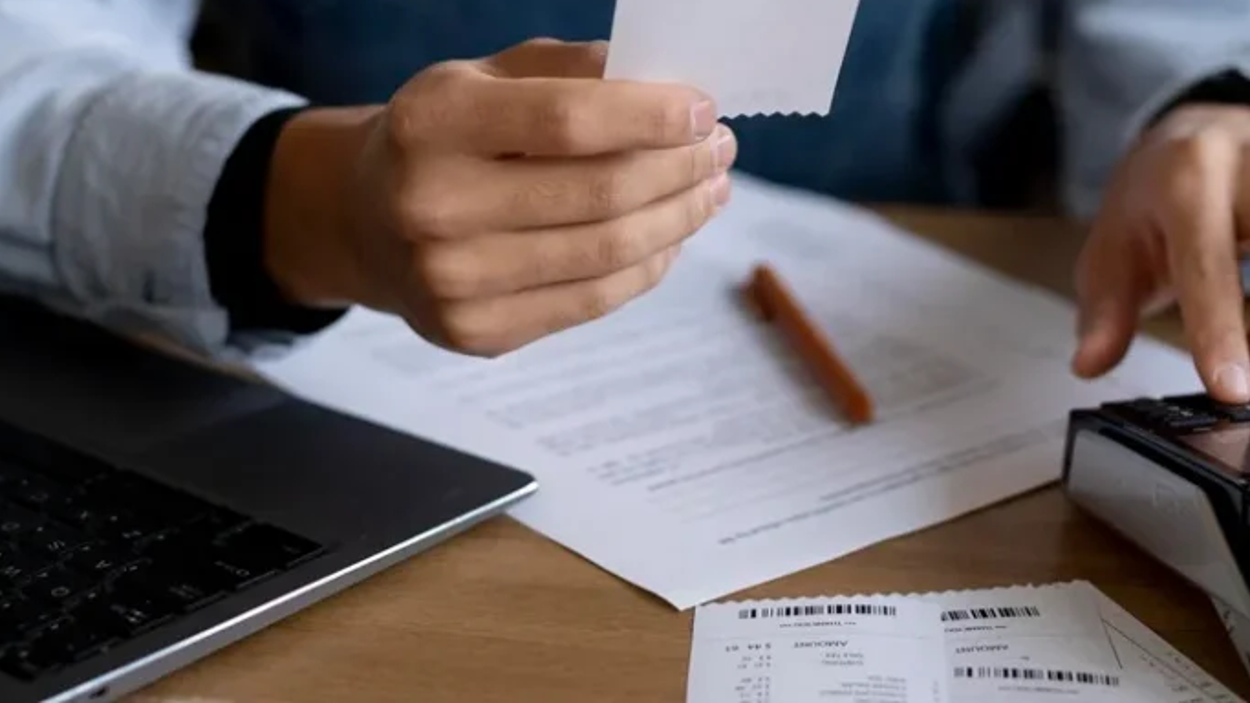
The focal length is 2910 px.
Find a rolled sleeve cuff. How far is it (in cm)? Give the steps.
Pixel: (154, 204)
Endpoints: (138, 330), (171, 72)
Span in the image = √((171 - 138)² + (330 - 72)²) = 260 px
True span ≈ 8.8 cm
Distance from the camera = focal length · true span / span in the image = 2910 · 8.8 / 260 = 98.5 cm
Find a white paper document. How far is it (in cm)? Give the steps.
Pixel: (742, 409)
Endpoints: (268, 376), (1192, 370)
Span in the image = √((1192 - 268)² + (376 - 370)²) = 924 px
True span ≈ 30.8 cm
Distance from the camera = focal length · true span / span in the image = 2910 · 30.8 / 924 = 97.0 cm
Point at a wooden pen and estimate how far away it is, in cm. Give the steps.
Pixel: (809, 343)
Endpoints: (751, 271), (868, 421)
Span in the image = √((868 - 751)² + (421 - 271)²) = 190 px
True span ≈ 6.5 cm
Distance from the camera = focal length · true span / span in the image = 2910 · 6.5 / 190 = 99.6 cm
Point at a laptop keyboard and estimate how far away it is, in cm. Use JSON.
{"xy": [28, 526], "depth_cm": 85.4}
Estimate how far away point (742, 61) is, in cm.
83.8
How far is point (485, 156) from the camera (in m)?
0.846
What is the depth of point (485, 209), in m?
0.849
